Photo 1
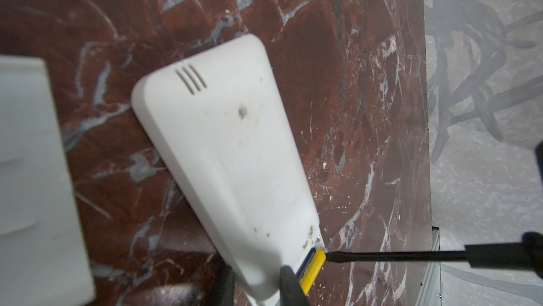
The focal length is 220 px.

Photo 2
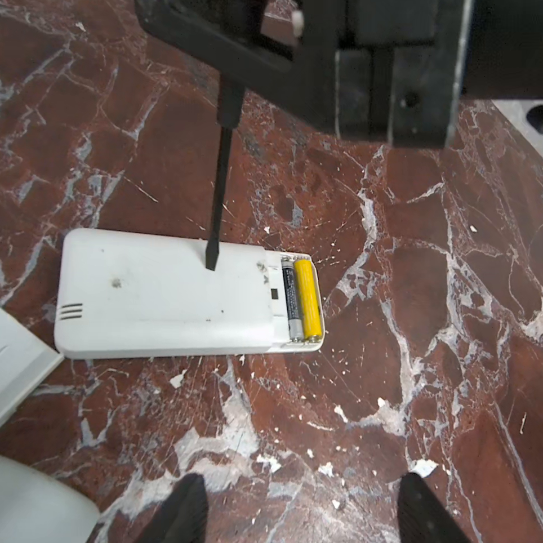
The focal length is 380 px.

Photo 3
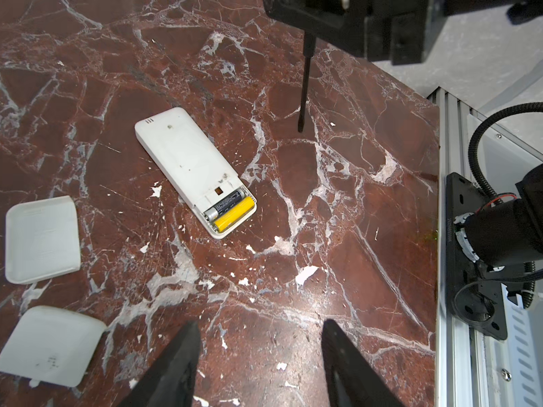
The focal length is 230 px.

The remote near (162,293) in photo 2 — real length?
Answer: ~12.4 cm
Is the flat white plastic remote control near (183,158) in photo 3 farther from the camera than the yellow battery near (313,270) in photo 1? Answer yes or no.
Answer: yes
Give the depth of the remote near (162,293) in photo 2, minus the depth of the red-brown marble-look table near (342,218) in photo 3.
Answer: -8.6 cm
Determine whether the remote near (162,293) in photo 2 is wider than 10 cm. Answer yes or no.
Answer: no
